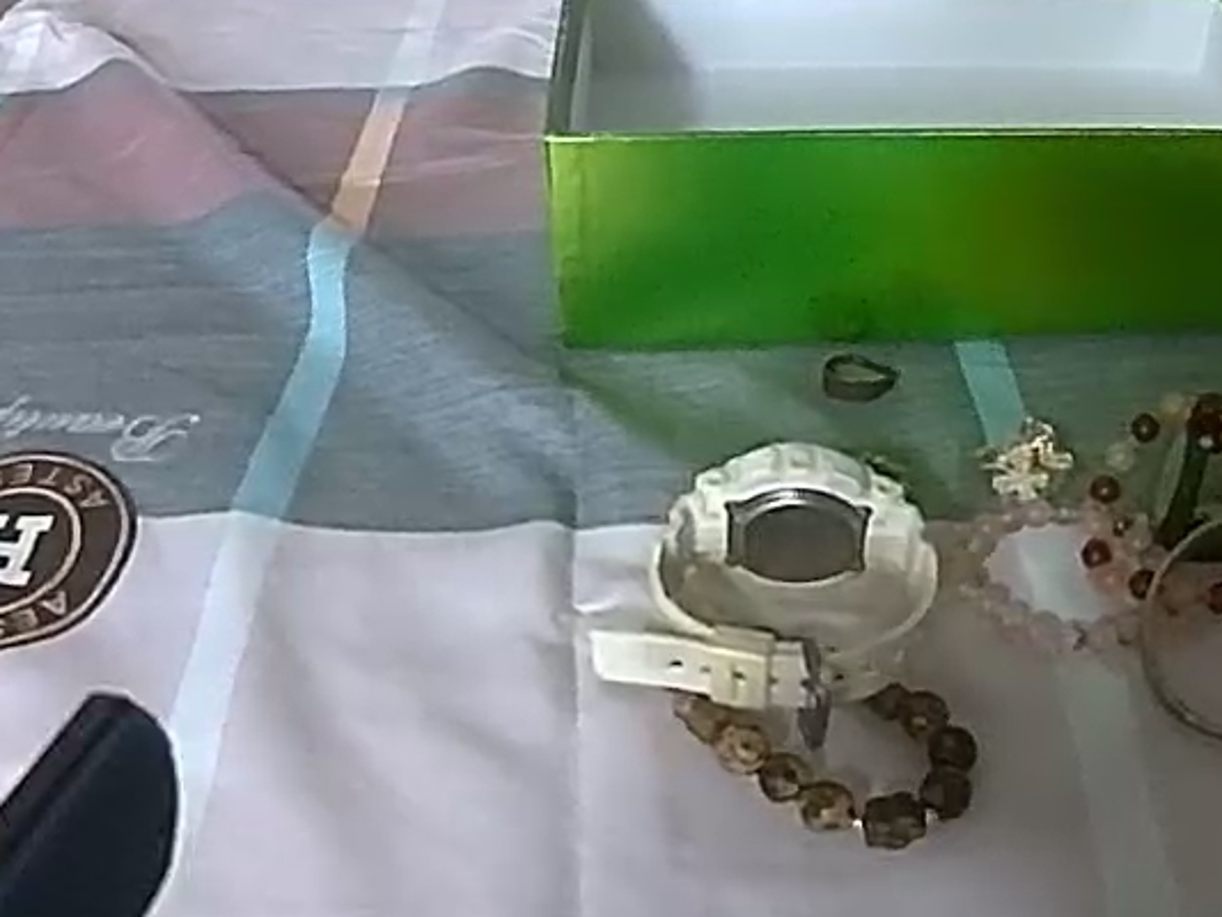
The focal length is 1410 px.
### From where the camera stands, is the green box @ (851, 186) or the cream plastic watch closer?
The cream plastic watch

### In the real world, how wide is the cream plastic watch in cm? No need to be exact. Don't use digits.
Six centimetres

